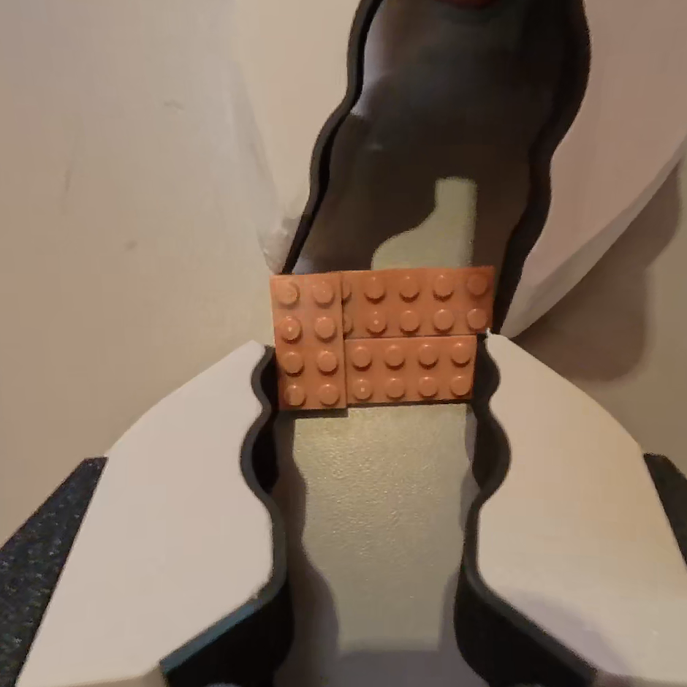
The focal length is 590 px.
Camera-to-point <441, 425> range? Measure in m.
0.145
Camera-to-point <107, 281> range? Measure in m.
0.160
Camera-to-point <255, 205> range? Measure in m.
0.135
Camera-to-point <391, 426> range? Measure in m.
0.145
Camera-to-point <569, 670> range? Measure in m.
0.059
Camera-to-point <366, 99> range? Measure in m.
0.174
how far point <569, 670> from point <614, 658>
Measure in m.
0.005
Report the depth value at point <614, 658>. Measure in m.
0.059
